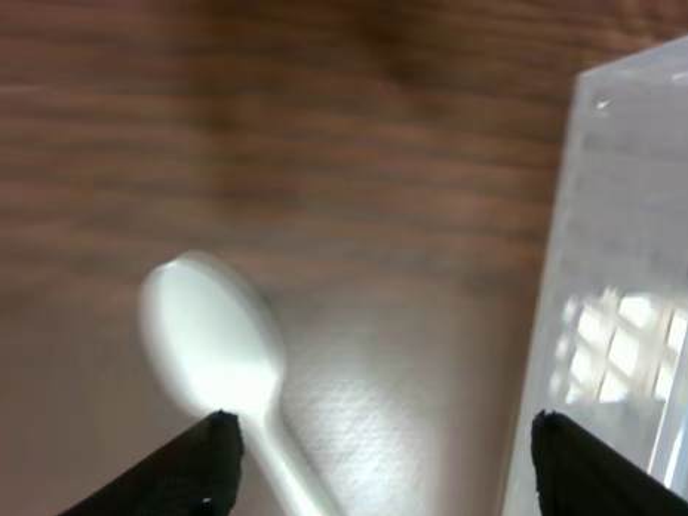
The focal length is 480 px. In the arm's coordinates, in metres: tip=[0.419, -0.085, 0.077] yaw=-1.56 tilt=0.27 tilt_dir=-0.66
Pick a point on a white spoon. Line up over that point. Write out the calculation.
White spoon: at (215, 350)
Going straight down, the gripper lands at: (340, 300)
Gap right in the image ≈ -0.046 m
Gap up in the image ≈ -0.018 m
Image right, in the arm's axes = (cos(yaw), sin(yaw)) = (cos(-1.56), sin(-1.56)) = (0.011, -1.000)
Image up, in the arm's axes = (-sin(yaw), cos(yaw)) = (1.000, 0.011)
Move = gap right × image right + gap up × image up = -0.046 × (0.011, -1.000) + (-0.018) × (1.000, 0.011) = (-0.019, 0.046) m
Target = tip + move = (0.419, -0.085) + (-0.019, 0.046) = (0.400, -0.039) m
Length of the move = √((-0.019)² + 0.046²) = 0.050 m
Lined up already (within 0.02 m)? 0.050 ≥ 0.02, so no
